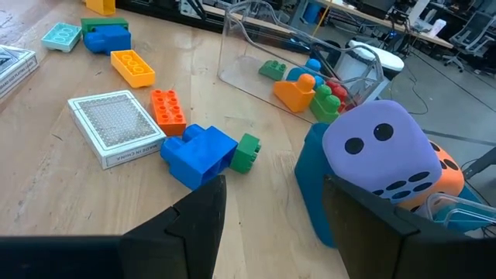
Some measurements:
- gripper opening for the small green brick located at <249, 146>: 2.3 cm
- the small green brick located at <249, 146> length: 4.3 cm
- depth to the purple die: 20.6 cm
- distance from the blue brick located at <197, 155> to the small green brick located at <249, 146>: 6.1 cm
